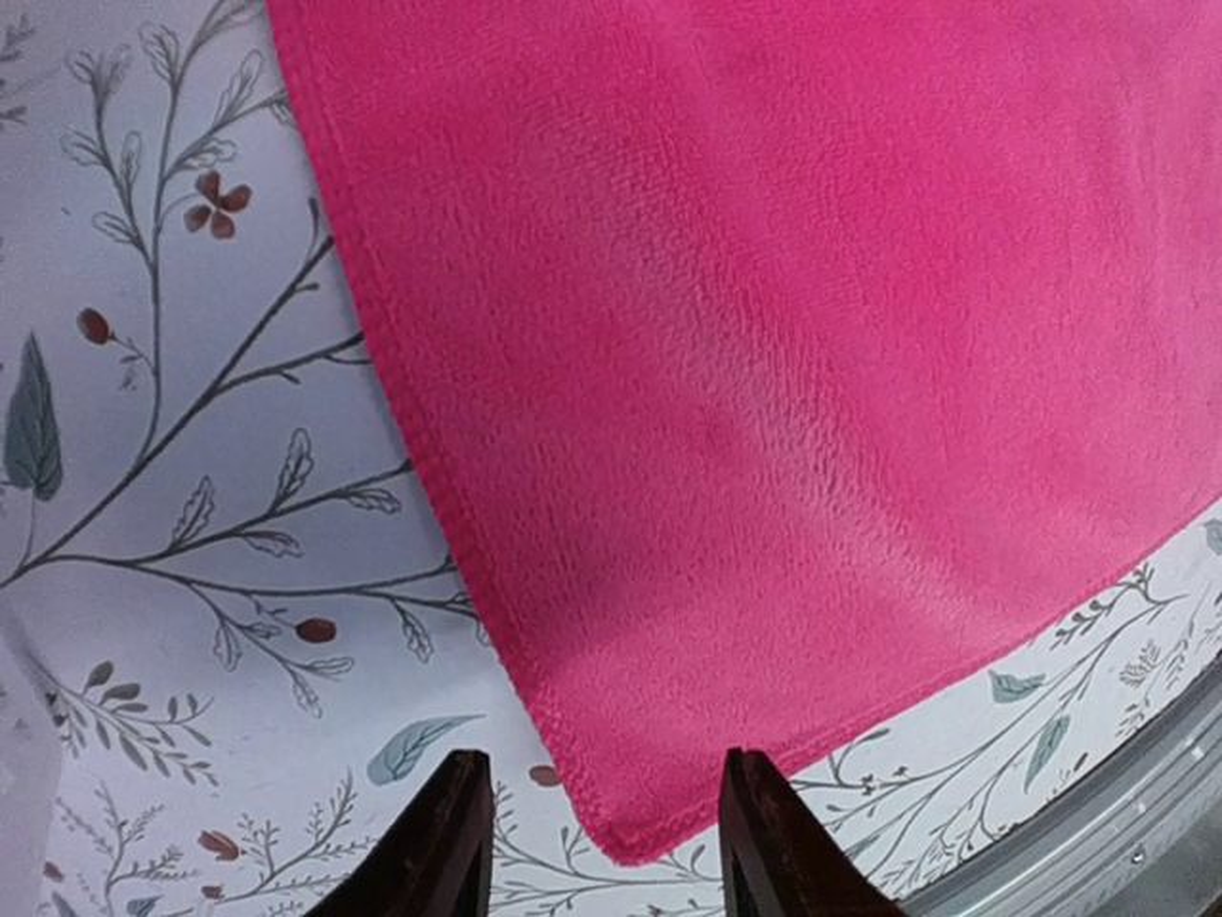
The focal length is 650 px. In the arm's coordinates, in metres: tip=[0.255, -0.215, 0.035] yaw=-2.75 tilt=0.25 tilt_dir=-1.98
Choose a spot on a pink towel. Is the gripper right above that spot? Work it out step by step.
Pink towel: pixel (791, 319)
Spot straight below the gripper: (578, 670)
Gap right in the image ≈ 0.039 m
Gap up in the image ≈ 0.067 m
Image right, in the arm's axes = (cos(yaw), sin(yaw)) = (cos(-2.75), sin(-2.75)) = (-0.924, -0.382)
Image up, in the arm's axes = (-sin(yaw), cos(yaw)) = (0.382, -0.924)
Move = gap right * image right + gap up * image up = 0.039 * (-0.924, -0.382) + 0.067 * (0.382, -0.924) = (-0.010, -0.077) m
Target = tip + move = (0.255, -0.215) + (-0.010, -0.077) = (0.245, -0.292) m
Length of the move = sqrt((-0.010)^2 + (-0.077)^2) = 0.078 m
Lined up (within 0.02 m)? 0.078 >= 0.02, so no
